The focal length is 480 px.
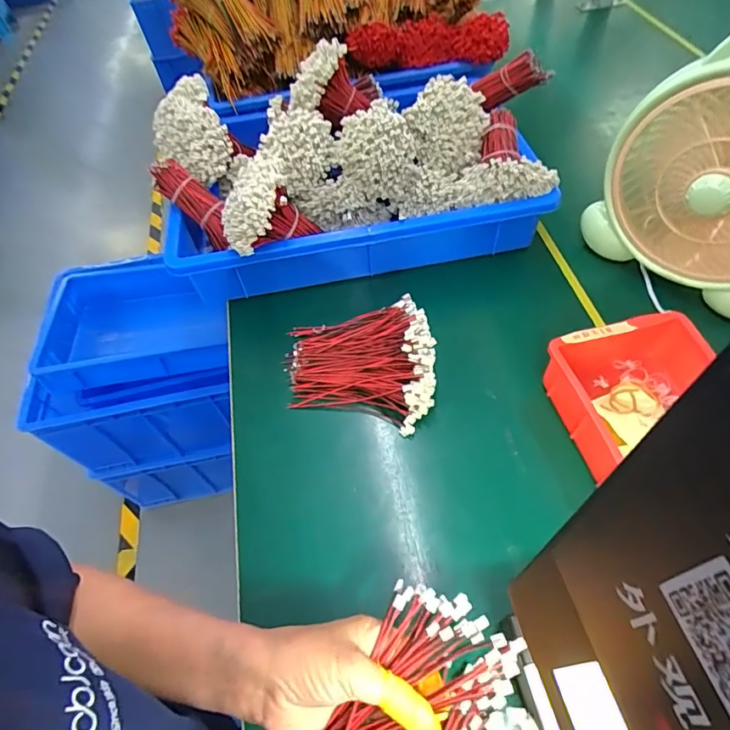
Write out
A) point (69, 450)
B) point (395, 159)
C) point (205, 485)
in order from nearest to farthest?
point (395, 159) → point (69, 450) → point (205, 485)

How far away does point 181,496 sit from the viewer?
1.19 m

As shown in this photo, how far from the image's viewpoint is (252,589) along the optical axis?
0.38 m

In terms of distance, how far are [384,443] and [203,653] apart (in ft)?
0.72

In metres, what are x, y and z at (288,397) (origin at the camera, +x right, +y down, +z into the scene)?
(-0.078, 0.033, 0.481)

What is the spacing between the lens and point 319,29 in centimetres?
65.8

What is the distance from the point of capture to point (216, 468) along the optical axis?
120.1cm

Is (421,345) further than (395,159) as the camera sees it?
No

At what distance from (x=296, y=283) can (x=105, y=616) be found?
368 mm

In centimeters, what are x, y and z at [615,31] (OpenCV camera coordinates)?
(54.5, -72.3, 103.4)

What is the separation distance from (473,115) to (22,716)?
634 millimetres

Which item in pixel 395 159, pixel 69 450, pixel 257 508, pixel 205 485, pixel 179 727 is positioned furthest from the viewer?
pixel 205 485

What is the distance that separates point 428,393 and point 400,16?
63.6cm

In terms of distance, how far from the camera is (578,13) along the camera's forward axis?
1.03 m

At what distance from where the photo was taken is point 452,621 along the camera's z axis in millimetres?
313

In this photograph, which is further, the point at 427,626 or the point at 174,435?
the point at 174,435

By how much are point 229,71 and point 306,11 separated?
134mm

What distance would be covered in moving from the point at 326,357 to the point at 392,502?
157 mm

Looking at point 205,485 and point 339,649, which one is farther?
point 205,485

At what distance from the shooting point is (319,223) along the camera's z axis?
22.41 inches

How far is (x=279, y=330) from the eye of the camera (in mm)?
527

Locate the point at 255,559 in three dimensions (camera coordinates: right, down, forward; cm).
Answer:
(-9.2, 16.4, 40.0)

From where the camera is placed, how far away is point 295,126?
528 millimetres
